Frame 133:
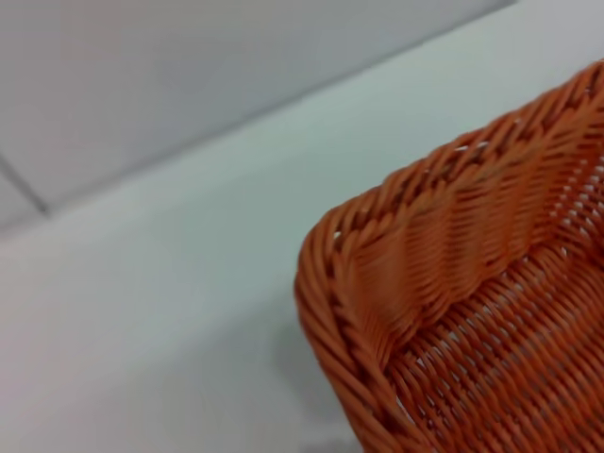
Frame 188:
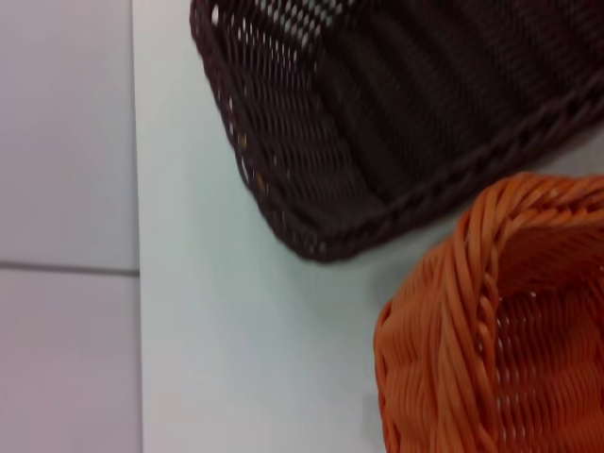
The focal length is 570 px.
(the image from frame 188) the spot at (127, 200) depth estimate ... 50.0 cm
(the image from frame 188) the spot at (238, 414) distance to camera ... 41.6 cm
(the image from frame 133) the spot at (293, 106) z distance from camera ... 44.2 cm
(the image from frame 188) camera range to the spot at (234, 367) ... 42.5 cm
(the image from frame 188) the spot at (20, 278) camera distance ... 40.8 cm
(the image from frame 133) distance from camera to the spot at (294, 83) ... 43.3 cm
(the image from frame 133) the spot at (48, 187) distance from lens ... 40.8 cm
